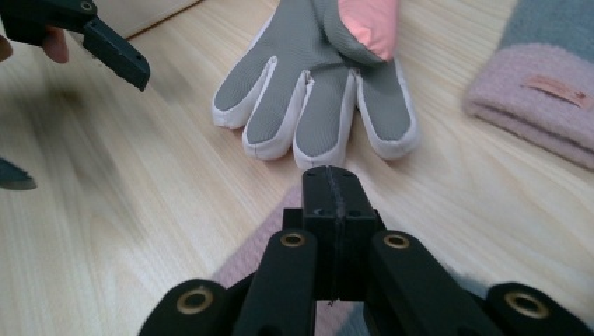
Find the depth of the spot at column 46, row 314. Measure in inches. Digits only.
6.0
Find the depth of the spot at column 418, row 95. Measure in inches. Digits only.
7.5
Find the depth of the spot at column 16, row 154. Measure in inches. Digits only.
8.4
Find the depth of the spot at column 461, row 58. Measure in inches. Digits only.
8.0
Find the depth of the spot at column 195, row 100. Measure in inches. Digits only.
8.6
Find the depth of the spot at column 458, row 248. Measure in inches. Digits only.
5.6
